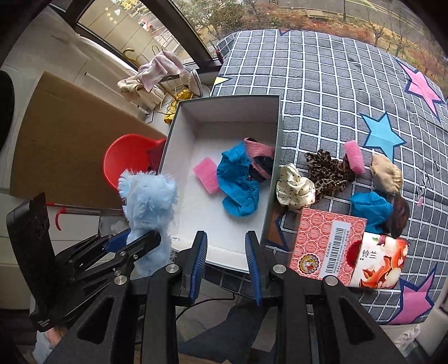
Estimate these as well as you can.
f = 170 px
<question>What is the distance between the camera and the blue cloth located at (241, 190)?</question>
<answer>Approx. 31.1 centimetres.</answer>
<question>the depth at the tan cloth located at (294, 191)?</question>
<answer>Approx. 26.1 centimetres.</answer>
